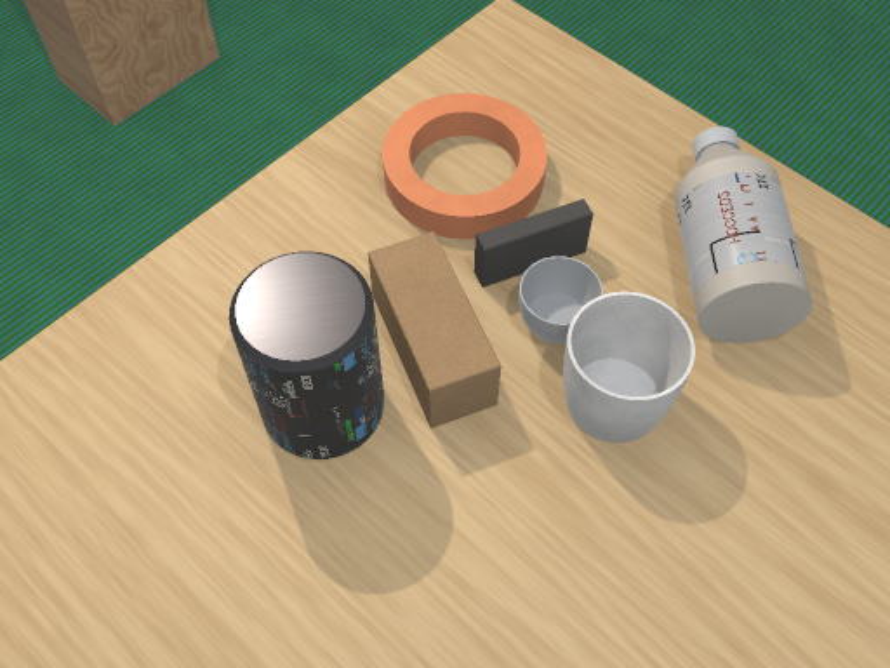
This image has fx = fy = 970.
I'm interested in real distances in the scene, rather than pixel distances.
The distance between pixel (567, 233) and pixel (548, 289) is 4 centimetres.
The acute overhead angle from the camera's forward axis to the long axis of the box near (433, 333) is 22 deg.
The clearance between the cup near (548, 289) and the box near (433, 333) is 3 centimetres.
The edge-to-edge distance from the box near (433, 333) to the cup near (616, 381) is 4 centimetres.
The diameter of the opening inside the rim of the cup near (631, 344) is 7 centimetres.
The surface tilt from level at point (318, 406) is 90 deg.
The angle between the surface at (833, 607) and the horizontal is 0 deg.
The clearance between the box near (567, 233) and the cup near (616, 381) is 7 centimetres.
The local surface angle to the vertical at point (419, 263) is 90 deg.
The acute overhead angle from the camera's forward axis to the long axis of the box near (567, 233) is 68 deg.
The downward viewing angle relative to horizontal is 58 deg.
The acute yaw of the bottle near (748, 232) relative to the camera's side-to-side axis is 89 deg.
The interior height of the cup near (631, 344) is 6 centimetres.
